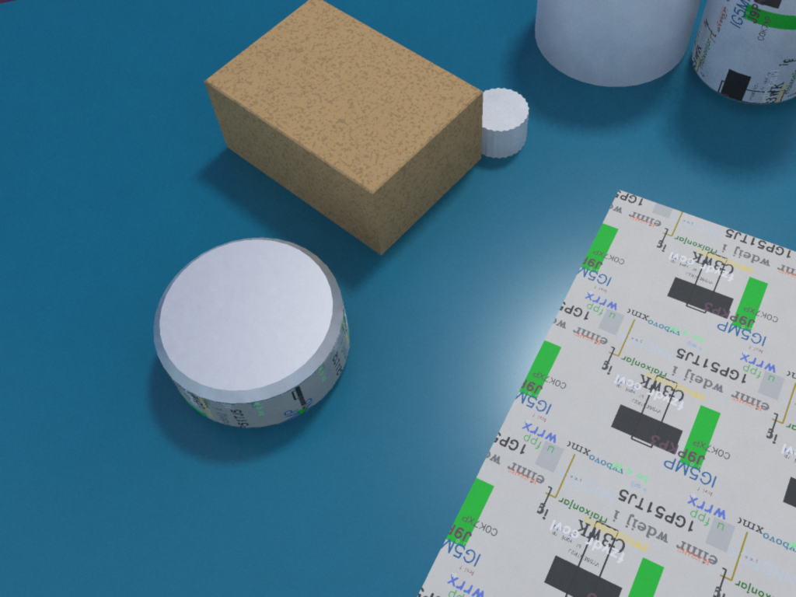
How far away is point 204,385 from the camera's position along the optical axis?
357 mm

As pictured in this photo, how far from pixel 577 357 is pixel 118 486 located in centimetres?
21.4

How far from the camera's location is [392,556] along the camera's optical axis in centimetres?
35.0

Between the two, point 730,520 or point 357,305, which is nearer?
point 730,520

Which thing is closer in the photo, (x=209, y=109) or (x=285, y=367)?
(x=285, y=367)

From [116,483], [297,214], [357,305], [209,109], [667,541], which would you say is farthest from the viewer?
[209,109]

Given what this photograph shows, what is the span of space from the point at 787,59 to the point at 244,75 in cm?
27.5

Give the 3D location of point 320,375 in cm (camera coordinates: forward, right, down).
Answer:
(36.9, -3.4, 3.4)

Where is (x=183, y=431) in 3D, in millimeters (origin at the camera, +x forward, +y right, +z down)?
(385, -97, 60)

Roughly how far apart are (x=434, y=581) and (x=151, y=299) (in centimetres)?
19.6

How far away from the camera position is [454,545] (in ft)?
1.151

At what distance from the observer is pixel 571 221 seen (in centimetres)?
43.1

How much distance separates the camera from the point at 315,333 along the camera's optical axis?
1.203 feet

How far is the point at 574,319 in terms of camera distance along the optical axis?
15.81 inches

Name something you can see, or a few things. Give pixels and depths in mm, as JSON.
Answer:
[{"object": "box", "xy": [349, 120], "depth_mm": 408}, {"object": "can", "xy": [253, 332], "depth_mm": 369}]

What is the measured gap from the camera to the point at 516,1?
1.701 feet

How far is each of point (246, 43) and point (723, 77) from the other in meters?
0.275

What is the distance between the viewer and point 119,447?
38.3 cm
